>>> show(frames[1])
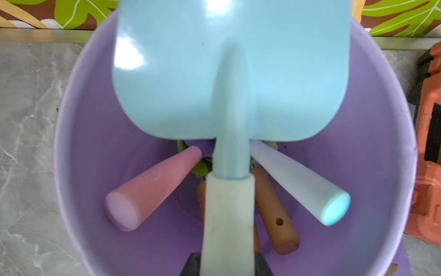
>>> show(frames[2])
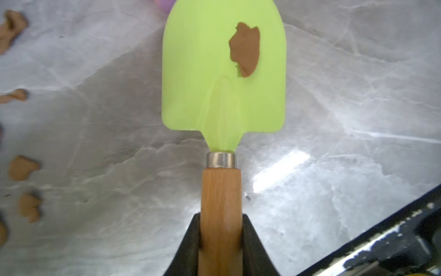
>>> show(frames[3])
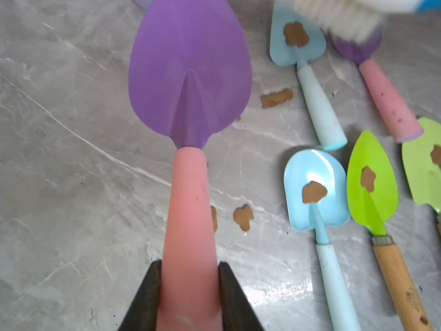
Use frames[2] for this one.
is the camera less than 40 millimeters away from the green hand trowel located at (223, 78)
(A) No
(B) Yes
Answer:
(A) No
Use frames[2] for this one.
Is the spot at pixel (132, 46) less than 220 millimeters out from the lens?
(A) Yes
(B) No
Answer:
(A) Yes
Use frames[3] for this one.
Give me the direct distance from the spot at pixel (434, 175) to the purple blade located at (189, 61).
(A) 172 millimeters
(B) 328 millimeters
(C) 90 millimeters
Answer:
(B) 328 millimeters
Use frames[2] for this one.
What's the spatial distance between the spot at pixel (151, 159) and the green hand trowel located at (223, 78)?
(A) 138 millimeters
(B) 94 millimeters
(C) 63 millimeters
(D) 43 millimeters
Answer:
(B) 94 millimeters
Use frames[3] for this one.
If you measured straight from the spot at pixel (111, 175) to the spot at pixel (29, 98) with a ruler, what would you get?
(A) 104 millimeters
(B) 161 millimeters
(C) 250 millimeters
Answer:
(B) 161 millimeters
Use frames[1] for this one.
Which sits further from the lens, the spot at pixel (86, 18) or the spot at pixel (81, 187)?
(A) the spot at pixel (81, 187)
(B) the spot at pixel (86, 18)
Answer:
(B) the spot at pixel (86, 18)
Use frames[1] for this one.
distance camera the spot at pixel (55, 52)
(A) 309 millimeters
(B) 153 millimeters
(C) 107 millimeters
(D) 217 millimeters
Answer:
(A) 309 millimeters
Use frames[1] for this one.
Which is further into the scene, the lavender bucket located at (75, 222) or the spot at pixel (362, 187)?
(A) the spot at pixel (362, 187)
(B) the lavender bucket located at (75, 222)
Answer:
(A) the spot at pixel (362, 187)
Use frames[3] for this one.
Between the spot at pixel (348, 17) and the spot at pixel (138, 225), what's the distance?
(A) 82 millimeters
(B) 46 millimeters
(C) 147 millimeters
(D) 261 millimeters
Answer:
(D) 261 millimeters
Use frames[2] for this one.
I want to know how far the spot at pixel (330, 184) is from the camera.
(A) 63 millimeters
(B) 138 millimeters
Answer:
(B) 138 millimeters
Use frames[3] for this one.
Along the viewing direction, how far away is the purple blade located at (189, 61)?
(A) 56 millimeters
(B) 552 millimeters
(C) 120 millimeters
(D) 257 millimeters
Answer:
(C) 120 millimeters
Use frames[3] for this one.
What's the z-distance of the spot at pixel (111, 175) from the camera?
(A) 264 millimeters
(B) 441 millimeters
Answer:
(A) 264 millimeters
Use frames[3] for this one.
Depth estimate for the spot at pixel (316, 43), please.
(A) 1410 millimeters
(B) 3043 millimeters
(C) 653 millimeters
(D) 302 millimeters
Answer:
(D) 302 millimeters
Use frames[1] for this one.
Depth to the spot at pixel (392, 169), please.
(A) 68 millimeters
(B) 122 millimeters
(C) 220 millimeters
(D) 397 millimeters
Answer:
(B) 122 millimeters
